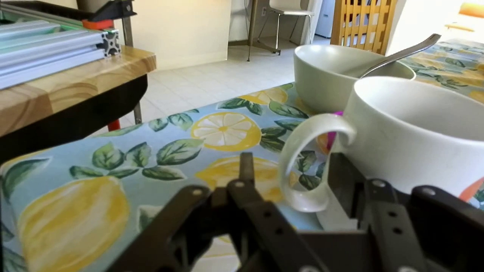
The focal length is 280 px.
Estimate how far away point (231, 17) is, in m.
3.28
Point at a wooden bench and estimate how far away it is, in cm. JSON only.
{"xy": [75, 87], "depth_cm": 34.7}
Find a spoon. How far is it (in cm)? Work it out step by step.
Location: (401, 56)
Opposite edges: (361, 74), (441, 36)
Size in pixels = sqrt((441 - 361)**2 + (74 - 36)**2) = 89 px
Physical size ~ 12.5 cm
Depth = focal length * physical size / size in pixels = 280 * 12.5 / 89 = 39.3 cm
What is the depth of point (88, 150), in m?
0.24
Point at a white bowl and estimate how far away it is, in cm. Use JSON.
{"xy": [321, 82], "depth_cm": 31.1}
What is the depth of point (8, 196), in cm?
20.3
